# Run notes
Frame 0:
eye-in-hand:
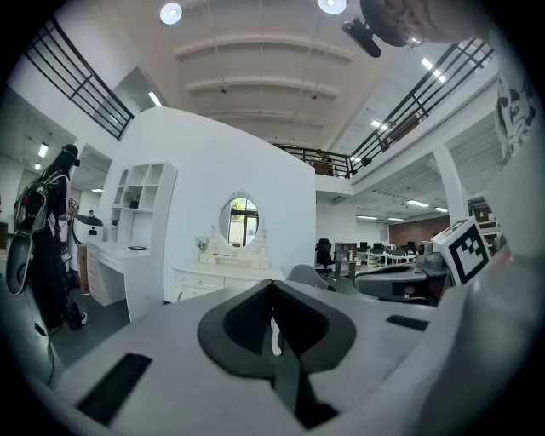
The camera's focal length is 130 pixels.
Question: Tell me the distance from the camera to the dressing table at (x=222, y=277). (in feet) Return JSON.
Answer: {"answer_ft": 3.1}

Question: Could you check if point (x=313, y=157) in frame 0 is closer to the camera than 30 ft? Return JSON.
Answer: {"answer": true}

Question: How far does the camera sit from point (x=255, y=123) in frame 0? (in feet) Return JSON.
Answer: {"answer_ft": 16.0}

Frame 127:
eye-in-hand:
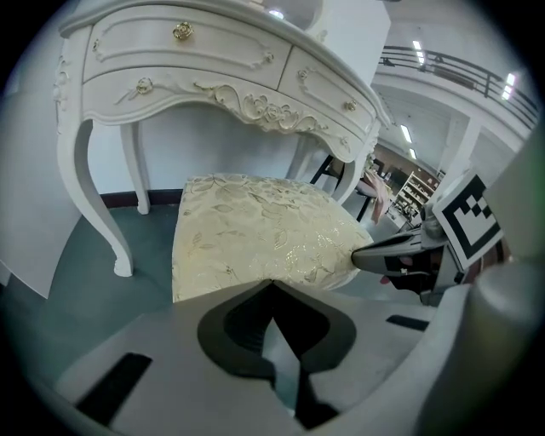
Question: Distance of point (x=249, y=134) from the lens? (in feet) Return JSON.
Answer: {"answer_ft": 2.1}

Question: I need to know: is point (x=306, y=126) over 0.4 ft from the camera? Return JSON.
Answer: {"answer": true}

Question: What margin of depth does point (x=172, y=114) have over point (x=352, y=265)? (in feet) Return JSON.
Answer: {"answer_ft": 0.8}

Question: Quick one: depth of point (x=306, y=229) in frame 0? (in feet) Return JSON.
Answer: {"answer_ft": 4.9}

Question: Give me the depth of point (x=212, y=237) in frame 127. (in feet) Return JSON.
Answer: {"answer_ft": 0.4}

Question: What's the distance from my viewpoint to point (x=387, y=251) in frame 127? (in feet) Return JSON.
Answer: {"answer_ft": 0.4}

